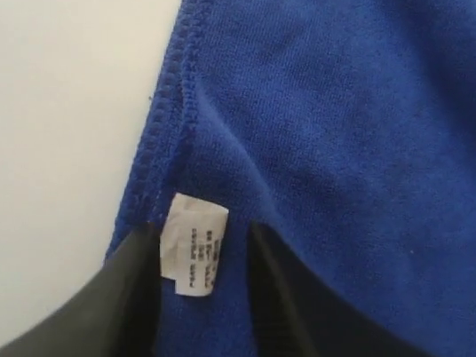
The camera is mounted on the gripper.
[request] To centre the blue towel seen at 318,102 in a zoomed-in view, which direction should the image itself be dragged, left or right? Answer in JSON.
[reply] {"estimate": "left"}
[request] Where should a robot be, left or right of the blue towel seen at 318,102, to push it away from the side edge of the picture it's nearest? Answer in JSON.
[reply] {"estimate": "right"}
